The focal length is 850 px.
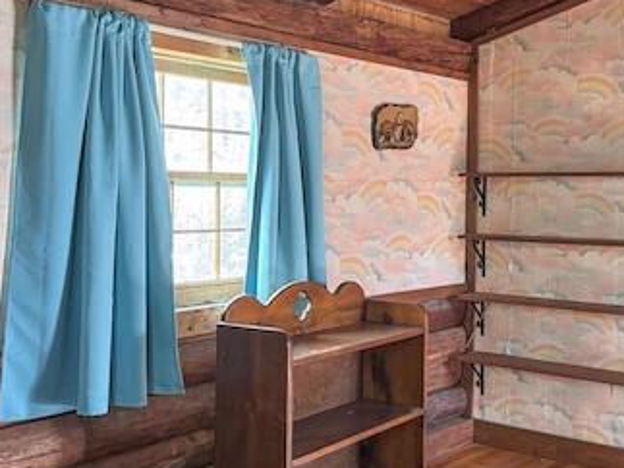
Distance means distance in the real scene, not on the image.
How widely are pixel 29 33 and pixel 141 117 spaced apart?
0.48m

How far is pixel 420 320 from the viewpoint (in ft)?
11.8

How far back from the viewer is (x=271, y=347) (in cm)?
300

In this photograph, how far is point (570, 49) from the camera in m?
4.64

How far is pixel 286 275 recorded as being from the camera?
3.83 meters

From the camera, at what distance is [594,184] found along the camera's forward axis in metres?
4.56

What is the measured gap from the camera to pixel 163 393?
3.41 metres

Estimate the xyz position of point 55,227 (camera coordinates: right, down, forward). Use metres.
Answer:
(-0.87, -0.03, 3.05)

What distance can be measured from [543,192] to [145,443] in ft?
8.49

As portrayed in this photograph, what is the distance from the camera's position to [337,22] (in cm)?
419

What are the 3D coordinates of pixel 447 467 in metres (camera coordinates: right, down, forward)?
(0.75, 1.29, 4.70)

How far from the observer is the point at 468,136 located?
5.12 m

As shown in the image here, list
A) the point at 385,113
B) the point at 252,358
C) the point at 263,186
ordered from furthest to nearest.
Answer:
1. the point at 385,113
2. the point at 263,186
3. the point at 252,358

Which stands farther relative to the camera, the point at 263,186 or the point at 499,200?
the point at 499,200

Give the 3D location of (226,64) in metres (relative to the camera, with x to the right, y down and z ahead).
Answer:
(-0.37, -0.74, 3.80)

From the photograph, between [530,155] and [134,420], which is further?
[530,155]

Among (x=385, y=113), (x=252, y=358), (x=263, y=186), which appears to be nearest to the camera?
(x=252, y=358)

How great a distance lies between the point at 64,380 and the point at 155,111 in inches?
40.5

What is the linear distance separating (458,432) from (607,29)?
96.9 inches

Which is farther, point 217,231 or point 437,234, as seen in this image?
point 437,234

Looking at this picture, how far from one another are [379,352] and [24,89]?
178 cm

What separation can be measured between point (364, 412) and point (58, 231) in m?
1.42

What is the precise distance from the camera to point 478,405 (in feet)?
16.8
